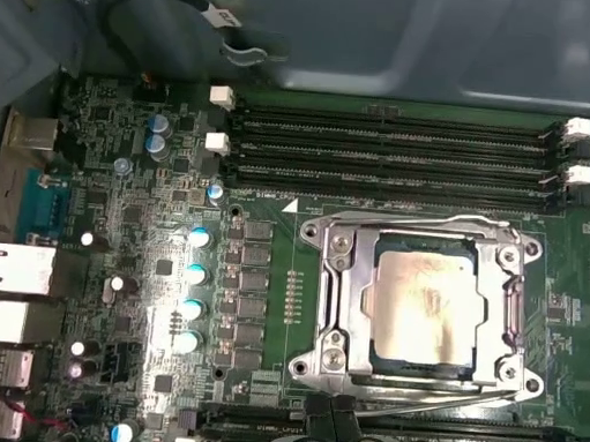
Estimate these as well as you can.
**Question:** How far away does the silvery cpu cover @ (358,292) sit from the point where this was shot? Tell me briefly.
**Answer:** The depth is 18.1 centimetres.

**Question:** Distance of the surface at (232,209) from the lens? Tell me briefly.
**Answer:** Depth: 19.3 centimetres.

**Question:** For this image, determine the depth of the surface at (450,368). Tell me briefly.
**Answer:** I'd estimate 17.7 centimetres.

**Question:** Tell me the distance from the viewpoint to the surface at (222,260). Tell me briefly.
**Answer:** I'd estimate 18.8 centimetres.

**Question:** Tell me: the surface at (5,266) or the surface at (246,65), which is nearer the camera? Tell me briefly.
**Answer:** Should be the surface at (5,266).

